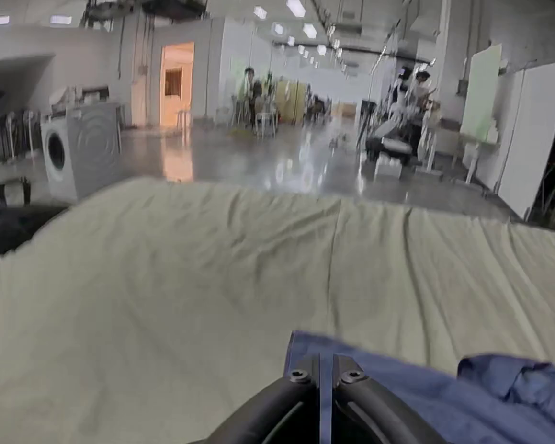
What depth would a depth sensor at the camera report for the surface at x=434, y=256?
a: 1.9 ft b: 3.8 ft c: 1.0 ft d: 7.5 ft
-> a
checking depth order, the surface at x=401, y=60 or the surface at x=389, y=426 nearer the camera?
a: the surface at x=401, y=60 b: the surface at x=389, y=426
-> b
ok so the surface at x=402, y=159 and the surface at x=312, y=262, which one is further away from the camera in this shot
a: the surface at x=402, y=159 b: the surface at x=312, y=262
-> a
depth from camera for the surface at x=157, y=32
a: 19.5 ft b: 39.1 ft
-> a
I'd like the distance from the camera to the surface at x=422, y=144.
a: 13.3 ft b: 25.4 ft
-> a
